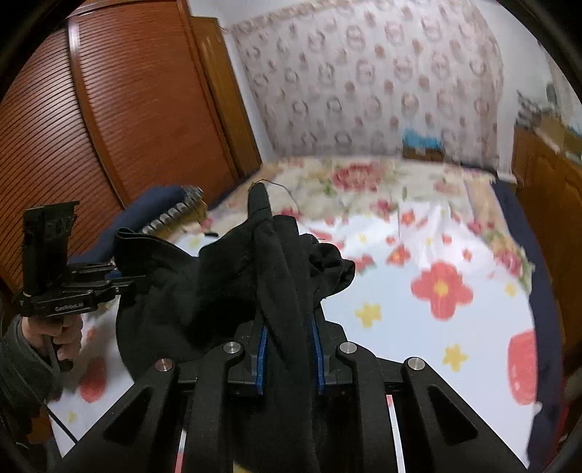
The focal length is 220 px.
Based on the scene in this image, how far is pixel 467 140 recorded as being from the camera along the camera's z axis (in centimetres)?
121.7

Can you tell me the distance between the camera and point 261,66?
5.116ft

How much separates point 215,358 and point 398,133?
1946 millimetres

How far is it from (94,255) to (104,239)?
3.5 cm

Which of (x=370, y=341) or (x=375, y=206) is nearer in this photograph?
(x=370, y=341)

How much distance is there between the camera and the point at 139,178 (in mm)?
784

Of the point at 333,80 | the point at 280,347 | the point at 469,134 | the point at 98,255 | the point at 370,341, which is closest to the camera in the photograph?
the point at 280,347

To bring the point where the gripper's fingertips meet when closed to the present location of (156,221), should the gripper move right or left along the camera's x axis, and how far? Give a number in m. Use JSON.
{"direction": "left", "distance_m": 0.222}

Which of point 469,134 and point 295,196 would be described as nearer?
point 295,196

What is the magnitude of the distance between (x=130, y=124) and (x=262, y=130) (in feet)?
5.198

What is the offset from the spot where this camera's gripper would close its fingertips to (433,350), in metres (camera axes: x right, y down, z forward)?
(0.123, 0.051, 0.029)

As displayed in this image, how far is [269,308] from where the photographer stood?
9.6cm

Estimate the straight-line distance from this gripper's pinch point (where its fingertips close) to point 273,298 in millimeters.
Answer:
36

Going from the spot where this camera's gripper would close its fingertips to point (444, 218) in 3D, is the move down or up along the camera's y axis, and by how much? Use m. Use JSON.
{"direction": "up", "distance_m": 0.119}

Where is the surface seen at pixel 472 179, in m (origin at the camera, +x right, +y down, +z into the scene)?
(0.890, -0.347, 0.818)

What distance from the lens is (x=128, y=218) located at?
1.034 feet

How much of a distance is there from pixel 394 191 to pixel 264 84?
5.457ft

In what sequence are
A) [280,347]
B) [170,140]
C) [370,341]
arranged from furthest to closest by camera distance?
1. [170,140]
2. [370,341]
3. [280,347]

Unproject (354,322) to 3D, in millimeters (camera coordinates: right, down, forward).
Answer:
(60, 69, 204)

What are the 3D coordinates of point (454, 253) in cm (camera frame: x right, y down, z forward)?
(37.8, 0.8, 43.4)

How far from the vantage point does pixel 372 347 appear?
0.181 meters

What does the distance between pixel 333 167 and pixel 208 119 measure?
744 millimetres

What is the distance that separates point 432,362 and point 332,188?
0.914m

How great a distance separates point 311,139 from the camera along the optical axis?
1.908 metres

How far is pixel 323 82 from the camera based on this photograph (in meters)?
1.490

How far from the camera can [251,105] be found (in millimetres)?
1894
